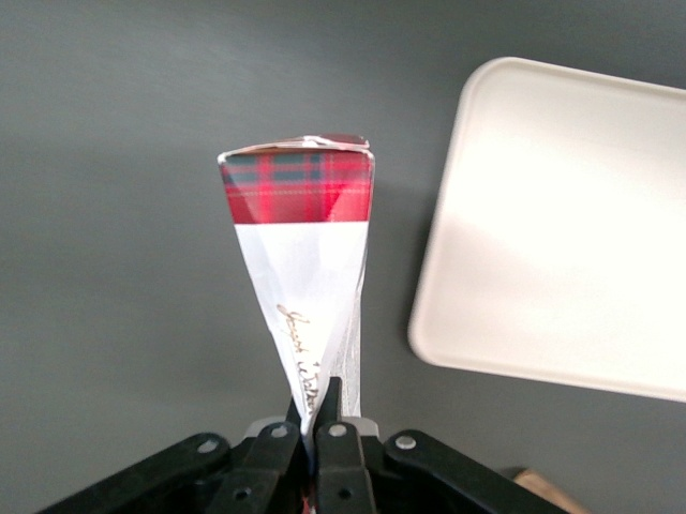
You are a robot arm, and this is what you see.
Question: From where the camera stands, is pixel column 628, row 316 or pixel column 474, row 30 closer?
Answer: Pixel column 474, row 30 is nearer.

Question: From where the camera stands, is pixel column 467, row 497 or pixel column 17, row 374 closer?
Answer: Pixel column 467, row 497 is nearer.

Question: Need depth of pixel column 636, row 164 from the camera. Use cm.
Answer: About 34.2 cm from the camera.

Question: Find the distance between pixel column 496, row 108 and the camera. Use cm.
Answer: Depth: 32.9 cm.

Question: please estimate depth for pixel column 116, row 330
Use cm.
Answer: Roughly 37.8 cm from the viewpoint.

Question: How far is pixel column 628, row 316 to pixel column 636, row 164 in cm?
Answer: About 13.7 cm.

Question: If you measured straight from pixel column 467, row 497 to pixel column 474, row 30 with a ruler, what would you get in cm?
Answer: I'd say 33.1 cm.

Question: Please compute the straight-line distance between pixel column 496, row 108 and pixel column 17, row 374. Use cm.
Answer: 48.9 cm or so.

